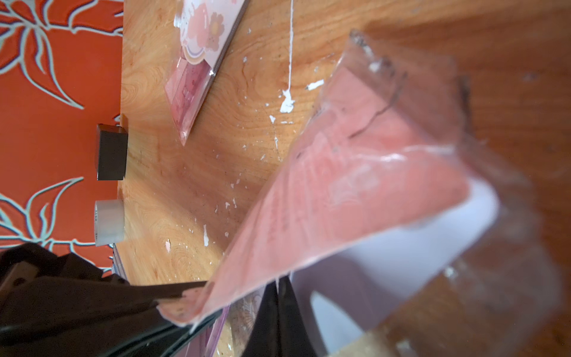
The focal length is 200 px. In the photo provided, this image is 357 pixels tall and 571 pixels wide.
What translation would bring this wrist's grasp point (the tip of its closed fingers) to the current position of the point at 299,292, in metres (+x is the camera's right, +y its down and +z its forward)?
(0.010, 0.009, 0.012)

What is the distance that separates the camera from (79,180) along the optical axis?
1.636ft

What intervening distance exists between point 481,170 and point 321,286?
77 millimetres

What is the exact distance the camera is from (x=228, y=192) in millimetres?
163

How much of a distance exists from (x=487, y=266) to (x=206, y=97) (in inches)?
8.08

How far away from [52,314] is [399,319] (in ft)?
0.46

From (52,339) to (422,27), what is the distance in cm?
18.1

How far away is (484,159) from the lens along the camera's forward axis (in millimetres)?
62

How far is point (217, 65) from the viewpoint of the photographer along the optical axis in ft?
0.55

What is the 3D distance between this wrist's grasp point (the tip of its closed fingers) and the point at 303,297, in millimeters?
19

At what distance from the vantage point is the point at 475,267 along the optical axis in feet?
0.21

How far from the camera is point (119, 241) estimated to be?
46.8 centimetres

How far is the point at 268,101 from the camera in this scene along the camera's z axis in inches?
5.19

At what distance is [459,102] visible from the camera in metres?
0.07

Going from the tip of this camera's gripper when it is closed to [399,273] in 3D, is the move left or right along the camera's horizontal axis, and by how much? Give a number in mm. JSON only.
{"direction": "right", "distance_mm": 46}

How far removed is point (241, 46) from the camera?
15.2cm

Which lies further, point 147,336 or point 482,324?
point 147,336

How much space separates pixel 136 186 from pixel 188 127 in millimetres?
253

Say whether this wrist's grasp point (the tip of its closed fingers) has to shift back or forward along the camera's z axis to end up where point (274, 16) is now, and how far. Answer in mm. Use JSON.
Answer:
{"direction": "forward", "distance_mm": 32}

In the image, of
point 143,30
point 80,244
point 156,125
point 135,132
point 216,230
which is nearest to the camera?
point 216,230

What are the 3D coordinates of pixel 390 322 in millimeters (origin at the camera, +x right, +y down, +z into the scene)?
(45, 56, 81)

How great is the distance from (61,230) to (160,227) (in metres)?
0.43

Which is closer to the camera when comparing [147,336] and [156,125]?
[147,336]

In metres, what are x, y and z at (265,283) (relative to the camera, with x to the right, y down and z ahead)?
(-0.006, 0.043, 0.084)

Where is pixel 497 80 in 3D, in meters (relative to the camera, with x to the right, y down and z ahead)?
(0.067, -0.027, 0.061)

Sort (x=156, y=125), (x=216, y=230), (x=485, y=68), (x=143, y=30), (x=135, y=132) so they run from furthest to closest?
(x=135, y=132) > (x=143, y=30) > (x=156, y=125) > (x=216, y=230) > (x=485, y=68)
